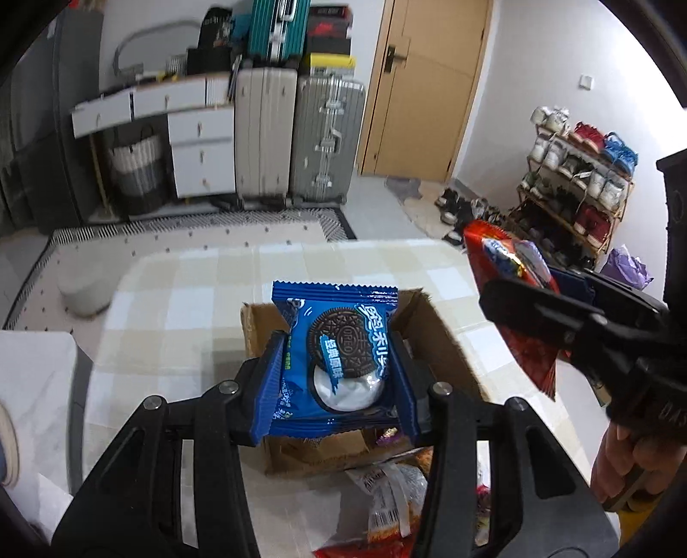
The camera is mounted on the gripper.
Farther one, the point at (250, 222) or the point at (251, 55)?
point at (250, 222)
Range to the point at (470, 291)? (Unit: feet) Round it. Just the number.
2
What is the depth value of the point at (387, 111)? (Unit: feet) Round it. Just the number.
6
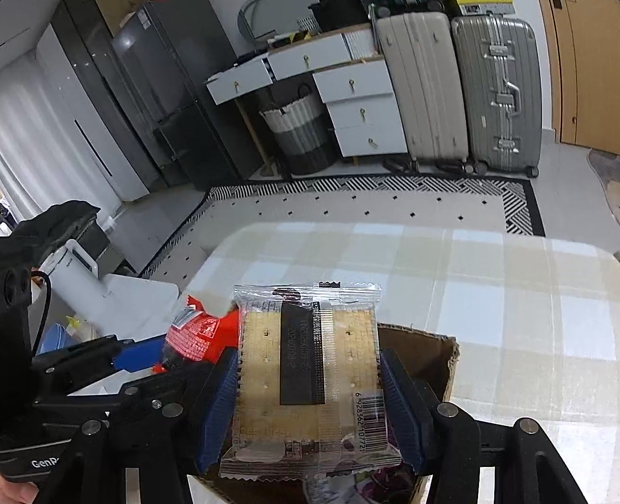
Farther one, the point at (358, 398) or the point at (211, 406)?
point at (358, 398)
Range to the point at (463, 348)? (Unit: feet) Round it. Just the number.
1
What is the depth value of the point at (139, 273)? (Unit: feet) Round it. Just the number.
6
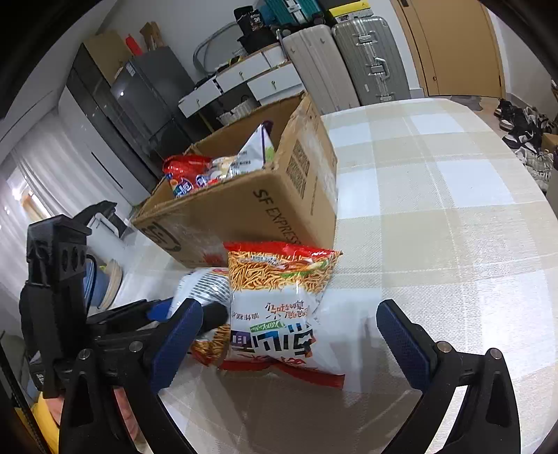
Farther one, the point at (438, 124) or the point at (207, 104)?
point at (207, 104)
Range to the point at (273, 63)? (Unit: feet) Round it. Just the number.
4
